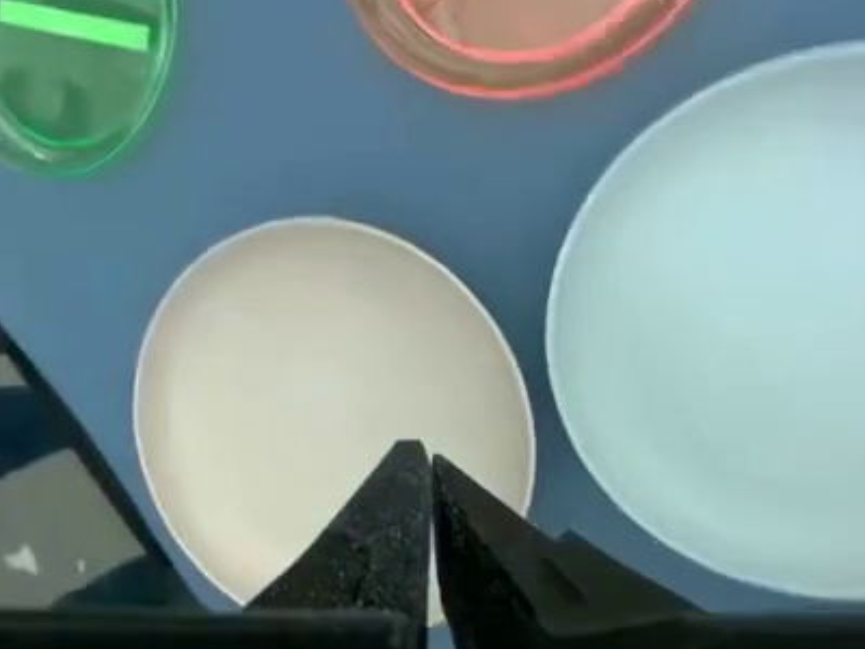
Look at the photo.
* **distance from fingertips to the cream plate located at (325, 353):** 24 cm.
* **distance from fingertips to the pale mint-white plate located at (794, 297):** 23 cm.
